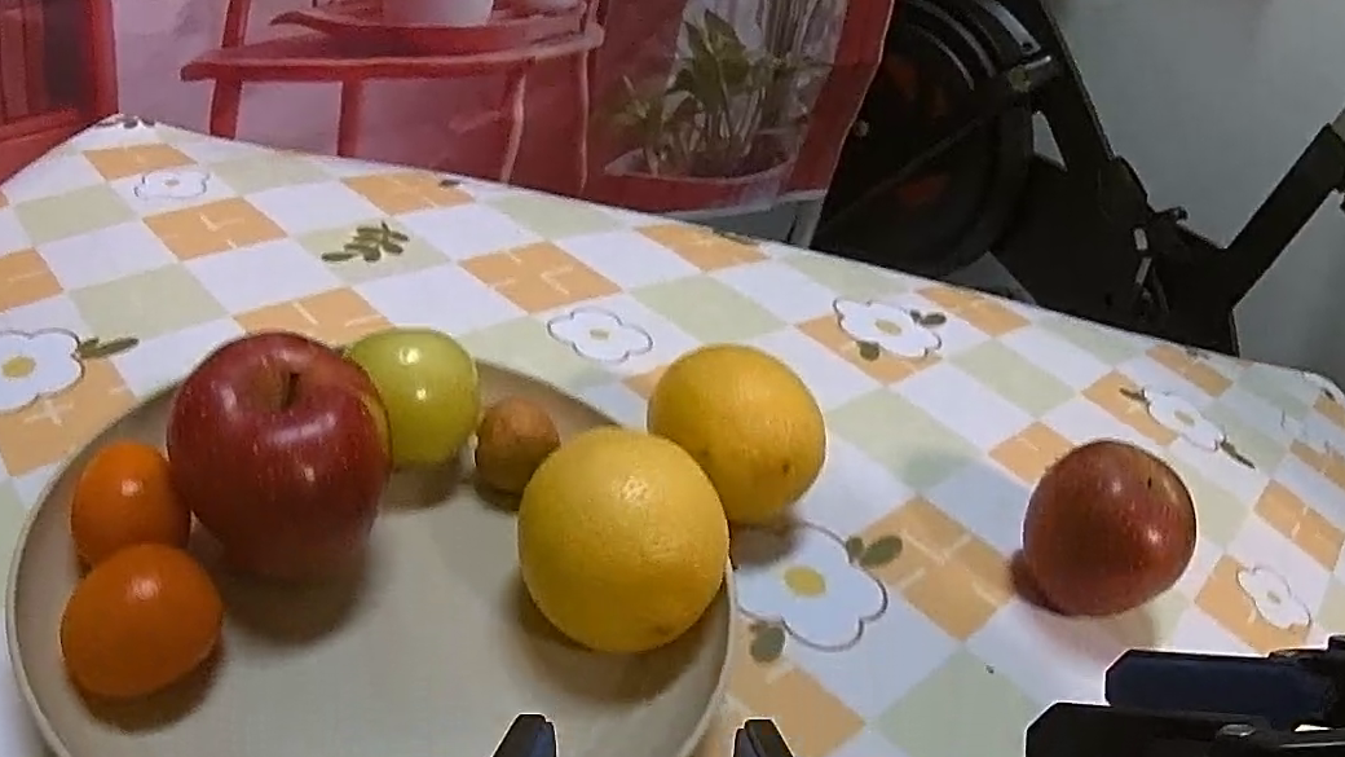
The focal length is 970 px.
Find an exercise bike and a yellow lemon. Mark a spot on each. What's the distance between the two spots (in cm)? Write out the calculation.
Exercise bike: pixel (942, 184), depth ≈ 135.8 cm
Yellow lemon: pixel (618, 528), depth ≈ 23.9 cm
Difference in the image plane ≈ 68.2 cm
Depth difference = 135.8 - 23.9 = 111.9 cm
Straight-line distance = √(difference in the image plane² + depth difference²) = √(68.2² + 111.9²) = 131.0 cm
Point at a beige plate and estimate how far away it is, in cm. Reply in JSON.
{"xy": [331, 691], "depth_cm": 23.8}
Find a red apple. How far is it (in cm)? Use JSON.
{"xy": [281, 452], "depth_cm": 22.7}
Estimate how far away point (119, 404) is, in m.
0.309
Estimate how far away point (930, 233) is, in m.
1.408
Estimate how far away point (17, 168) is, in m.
0.616
